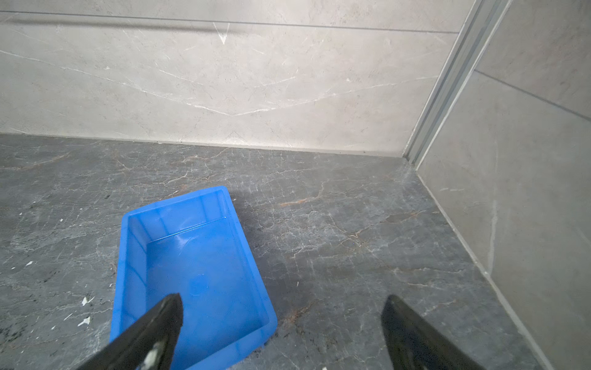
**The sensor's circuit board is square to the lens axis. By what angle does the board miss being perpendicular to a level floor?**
~42 degrees

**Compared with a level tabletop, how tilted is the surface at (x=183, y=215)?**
~88 degrees

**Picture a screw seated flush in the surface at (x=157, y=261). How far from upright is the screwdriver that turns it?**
~1 degree

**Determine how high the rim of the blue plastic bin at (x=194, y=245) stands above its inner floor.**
~0.057 metres

